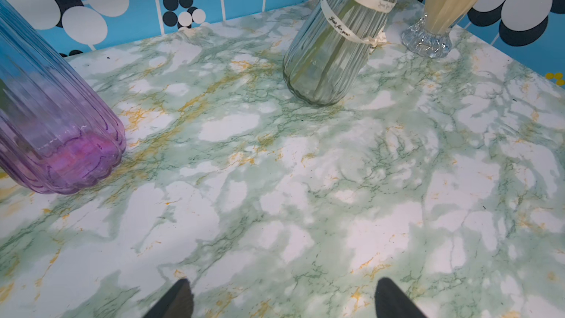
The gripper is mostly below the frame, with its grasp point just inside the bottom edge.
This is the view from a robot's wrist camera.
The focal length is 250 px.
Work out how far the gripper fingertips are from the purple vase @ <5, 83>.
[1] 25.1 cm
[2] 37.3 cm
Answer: 1
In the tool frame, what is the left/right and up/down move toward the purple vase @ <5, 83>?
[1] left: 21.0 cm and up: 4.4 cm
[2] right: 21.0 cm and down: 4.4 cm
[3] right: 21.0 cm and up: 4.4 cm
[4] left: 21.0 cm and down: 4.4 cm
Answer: 1
